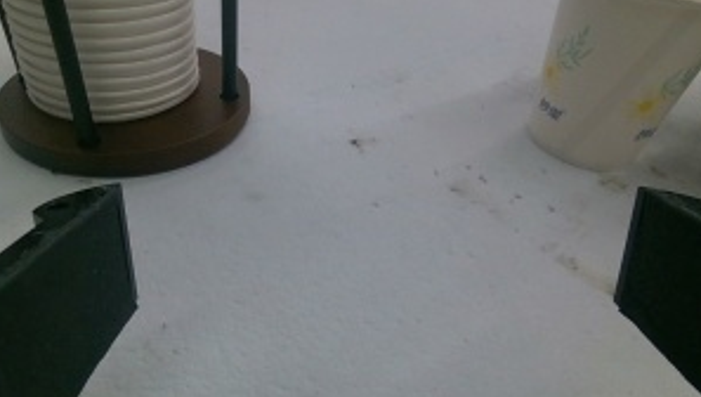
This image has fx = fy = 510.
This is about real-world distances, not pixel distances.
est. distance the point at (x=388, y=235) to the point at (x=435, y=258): 1.9 cm
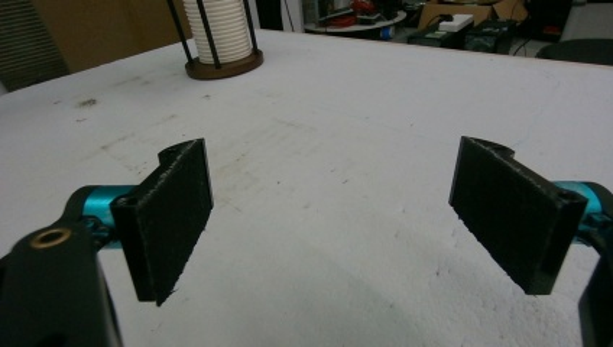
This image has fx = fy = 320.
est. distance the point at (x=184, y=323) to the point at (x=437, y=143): 19.1 cm
